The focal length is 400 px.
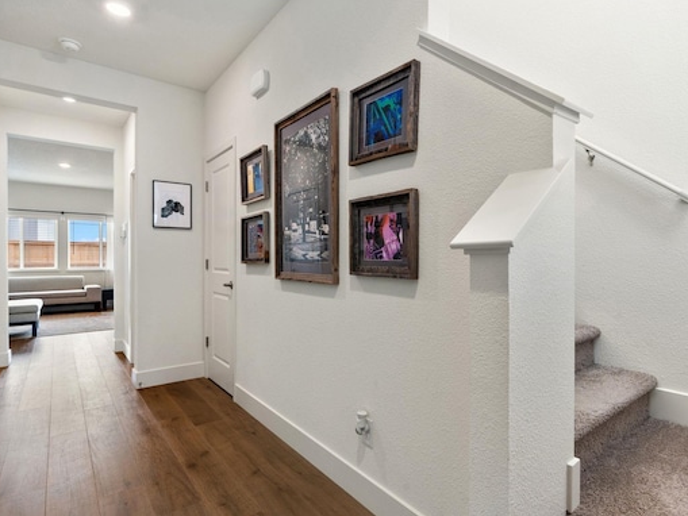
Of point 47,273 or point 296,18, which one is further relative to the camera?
point 47,273

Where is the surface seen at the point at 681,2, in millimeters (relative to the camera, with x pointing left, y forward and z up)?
(-1449, 1617, 1098)

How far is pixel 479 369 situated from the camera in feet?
3.33

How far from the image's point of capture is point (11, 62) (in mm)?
3132

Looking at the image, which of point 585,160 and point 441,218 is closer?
point 441,218

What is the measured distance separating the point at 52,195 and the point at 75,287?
2.08 meters

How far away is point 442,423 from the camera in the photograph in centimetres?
142

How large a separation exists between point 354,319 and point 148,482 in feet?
4.46

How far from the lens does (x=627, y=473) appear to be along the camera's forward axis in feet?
4.16

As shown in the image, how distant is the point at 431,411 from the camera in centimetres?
147

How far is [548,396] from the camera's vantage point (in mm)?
1040

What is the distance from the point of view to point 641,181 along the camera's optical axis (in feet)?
5.67

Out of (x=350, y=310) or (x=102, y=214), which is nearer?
(x=350, y=310)

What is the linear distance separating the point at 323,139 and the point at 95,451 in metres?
2.24

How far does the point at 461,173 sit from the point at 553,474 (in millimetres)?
968

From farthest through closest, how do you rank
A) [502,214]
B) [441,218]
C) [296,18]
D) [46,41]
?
[46,41] > [296,18] > [441,218] > [502,214]

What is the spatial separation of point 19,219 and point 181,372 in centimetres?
766

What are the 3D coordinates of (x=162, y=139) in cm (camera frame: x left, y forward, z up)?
(159, 372, 105)

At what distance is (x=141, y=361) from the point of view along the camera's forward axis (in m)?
3.60

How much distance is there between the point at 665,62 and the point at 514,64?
2.35 ft

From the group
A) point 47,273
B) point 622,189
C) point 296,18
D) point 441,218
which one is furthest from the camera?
point 47,273

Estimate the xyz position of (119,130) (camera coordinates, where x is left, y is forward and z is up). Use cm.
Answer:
(259, 494, 149)

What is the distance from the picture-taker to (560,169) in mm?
1063
